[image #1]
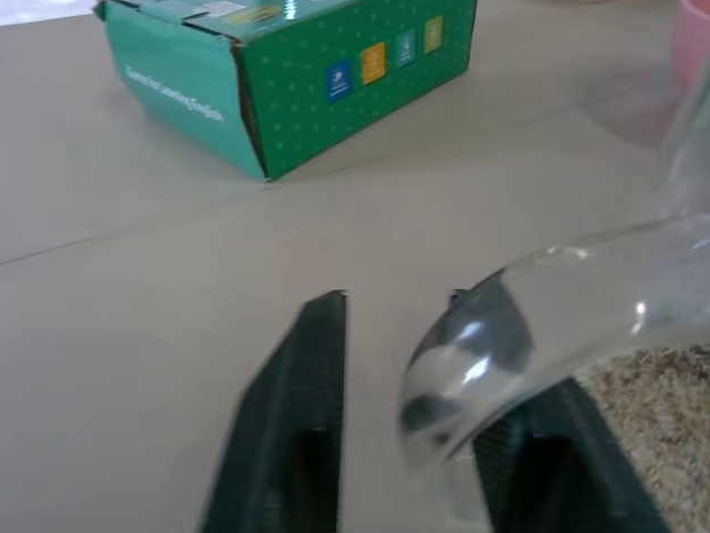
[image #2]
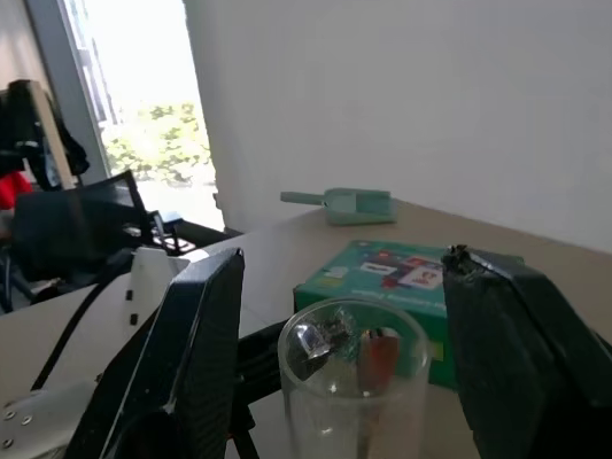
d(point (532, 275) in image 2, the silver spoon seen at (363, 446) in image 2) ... 7 inches
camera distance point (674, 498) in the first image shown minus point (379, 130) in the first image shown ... -6 inches
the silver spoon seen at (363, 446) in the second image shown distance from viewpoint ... 9 inches
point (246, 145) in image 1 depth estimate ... 8 inches
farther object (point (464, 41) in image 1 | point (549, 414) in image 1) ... Point (464, 41) in image 1
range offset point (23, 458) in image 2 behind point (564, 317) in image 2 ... 6 inches
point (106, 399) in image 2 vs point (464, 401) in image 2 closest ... Point (106, 399) in image 2
